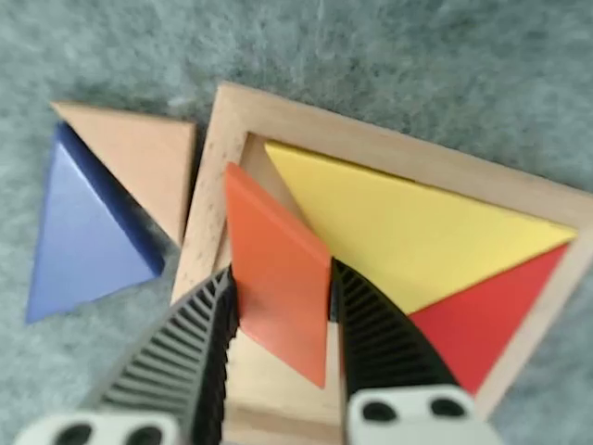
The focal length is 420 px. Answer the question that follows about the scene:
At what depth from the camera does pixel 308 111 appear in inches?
4.09

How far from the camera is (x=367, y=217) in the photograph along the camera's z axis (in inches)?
4.61

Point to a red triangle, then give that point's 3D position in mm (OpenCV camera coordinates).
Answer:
(473,316), at (56, 30, 132)

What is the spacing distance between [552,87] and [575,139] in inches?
0.63

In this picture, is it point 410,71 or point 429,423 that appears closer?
point 429,423

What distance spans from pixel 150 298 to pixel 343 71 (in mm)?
87

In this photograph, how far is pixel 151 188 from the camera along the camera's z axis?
0.110 m

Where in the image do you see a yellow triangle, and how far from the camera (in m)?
[398, 233], 0.119 m

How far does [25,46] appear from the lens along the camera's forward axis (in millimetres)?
101

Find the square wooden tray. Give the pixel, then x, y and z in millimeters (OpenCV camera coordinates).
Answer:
[371,139], at (19, -21, 106)

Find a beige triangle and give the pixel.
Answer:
[140, 158]

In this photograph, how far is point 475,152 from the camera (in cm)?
11.3

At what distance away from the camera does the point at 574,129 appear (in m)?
0.111

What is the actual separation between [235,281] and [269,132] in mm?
40

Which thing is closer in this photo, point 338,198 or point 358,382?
point 358,382

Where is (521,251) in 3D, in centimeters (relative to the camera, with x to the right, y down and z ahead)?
(6.5, 0.9, 12.2)

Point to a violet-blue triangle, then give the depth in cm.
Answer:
(79,241), 11.4 cm

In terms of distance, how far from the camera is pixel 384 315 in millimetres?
100

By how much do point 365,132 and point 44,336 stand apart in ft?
0.385

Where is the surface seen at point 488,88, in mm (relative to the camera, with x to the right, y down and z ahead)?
(49, -34, 107)

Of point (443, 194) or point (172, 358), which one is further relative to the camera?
point (443, 194)

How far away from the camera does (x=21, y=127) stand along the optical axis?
0.356ft
